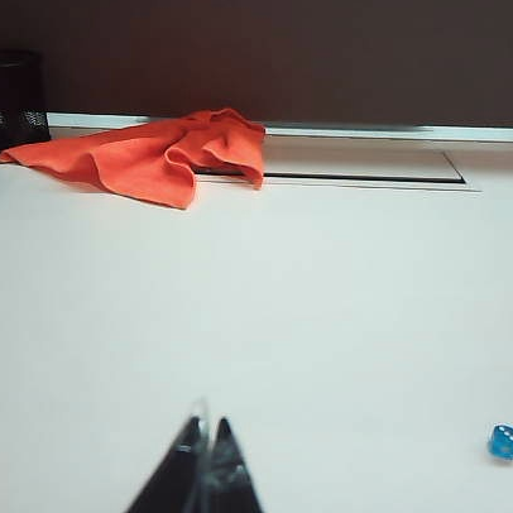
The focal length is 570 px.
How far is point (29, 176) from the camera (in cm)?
59.8
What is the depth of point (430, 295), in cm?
42.2
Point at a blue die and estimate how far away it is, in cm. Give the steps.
Pixel: (502, 444)
Edges: (499, 456), (509, 427)
Apparent size = √((509 − 499)² + (456 − 427)²) = 31 px
Real size ≈ 1.5 cm
Distance from the camera = focal length × real size ÷ apparent size = 570 × 1.5 ÷ 31 = 27.6 cm
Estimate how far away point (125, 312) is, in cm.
39.4
